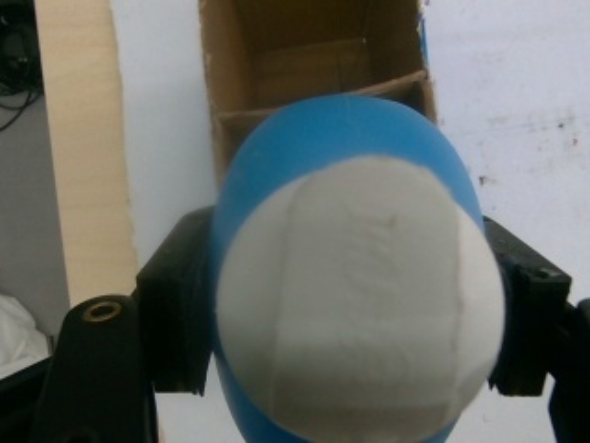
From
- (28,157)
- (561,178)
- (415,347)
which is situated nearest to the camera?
(415,347)

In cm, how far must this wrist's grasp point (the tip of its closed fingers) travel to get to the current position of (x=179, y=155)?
27.8

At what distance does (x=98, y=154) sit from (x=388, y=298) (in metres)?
0.386

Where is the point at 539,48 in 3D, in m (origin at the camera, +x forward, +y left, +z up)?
(0.325, -0.199, 0.141)

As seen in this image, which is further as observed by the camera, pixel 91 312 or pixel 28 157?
pixel 28 157

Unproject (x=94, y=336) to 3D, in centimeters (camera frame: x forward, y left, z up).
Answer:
(6.5, 3.3, -1.9)

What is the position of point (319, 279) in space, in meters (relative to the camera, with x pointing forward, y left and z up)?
(0.063, -0.004, -0.009)

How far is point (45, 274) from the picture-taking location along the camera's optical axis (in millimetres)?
1111

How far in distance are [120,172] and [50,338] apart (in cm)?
97.0

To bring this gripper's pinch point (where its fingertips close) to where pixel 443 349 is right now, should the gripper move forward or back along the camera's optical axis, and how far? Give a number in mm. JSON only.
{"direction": "back", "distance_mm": 52}

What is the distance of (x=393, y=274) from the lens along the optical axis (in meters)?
0.063

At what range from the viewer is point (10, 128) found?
1.117 m

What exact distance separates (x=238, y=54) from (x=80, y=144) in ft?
0.686

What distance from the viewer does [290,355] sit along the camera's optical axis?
0.205ft

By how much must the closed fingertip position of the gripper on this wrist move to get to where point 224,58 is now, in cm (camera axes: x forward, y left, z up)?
(10.3, 4.8, 9.6)

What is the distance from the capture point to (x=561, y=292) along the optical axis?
0.074 metres

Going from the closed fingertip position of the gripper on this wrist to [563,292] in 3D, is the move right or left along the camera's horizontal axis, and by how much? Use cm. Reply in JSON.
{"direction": "right", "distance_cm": 4.1}

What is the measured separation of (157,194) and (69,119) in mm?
124

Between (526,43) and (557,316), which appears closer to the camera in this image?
(557,316)

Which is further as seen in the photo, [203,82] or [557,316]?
[203,82]

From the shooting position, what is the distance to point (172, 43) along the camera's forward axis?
1.181 ft

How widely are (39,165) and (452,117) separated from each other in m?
1.149

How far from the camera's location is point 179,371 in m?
0.078

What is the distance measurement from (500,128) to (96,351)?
346mm

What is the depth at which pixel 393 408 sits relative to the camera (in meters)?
0.062

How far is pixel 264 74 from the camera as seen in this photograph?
34.0 cm

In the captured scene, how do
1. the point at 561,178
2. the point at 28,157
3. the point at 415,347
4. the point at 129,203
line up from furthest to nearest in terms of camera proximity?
the point at 28,157, the point at 129,203, the point at 561,178, the point at 415,347
